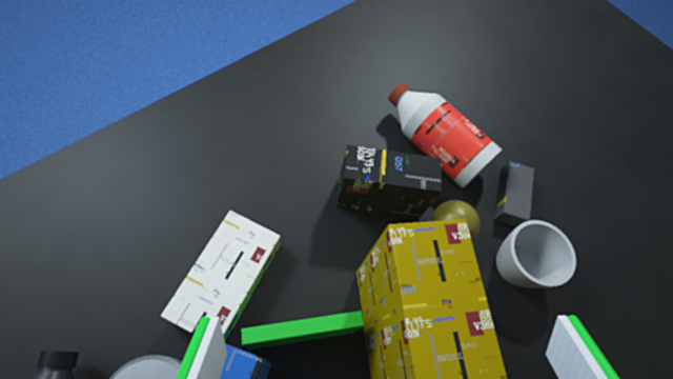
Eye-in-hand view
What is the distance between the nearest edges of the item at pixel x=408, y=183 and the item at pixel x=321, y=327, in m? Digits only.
0.133
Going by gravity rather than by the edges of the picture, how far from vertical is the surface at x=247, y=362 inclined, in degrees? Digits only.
90
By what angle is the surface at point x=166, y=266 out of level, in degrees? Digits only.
0
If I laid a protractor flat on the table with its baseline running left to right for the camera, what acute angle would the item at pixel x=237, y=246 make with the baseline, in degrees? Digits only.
65
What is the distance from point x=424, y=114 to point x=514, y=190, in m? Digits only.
0.151
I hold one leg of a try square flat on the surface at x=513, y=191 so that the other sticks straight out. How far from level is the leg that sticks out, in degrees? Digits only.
90
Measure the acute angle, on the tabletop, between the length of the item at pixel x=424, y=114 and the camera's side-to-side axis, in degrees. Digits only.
47
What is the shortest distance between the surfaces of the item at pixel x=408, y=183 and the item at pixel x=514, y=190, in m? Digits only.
0.098
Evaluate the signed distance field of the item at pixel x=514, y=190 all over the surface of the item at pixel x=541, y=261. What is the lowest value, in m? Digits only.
0.016
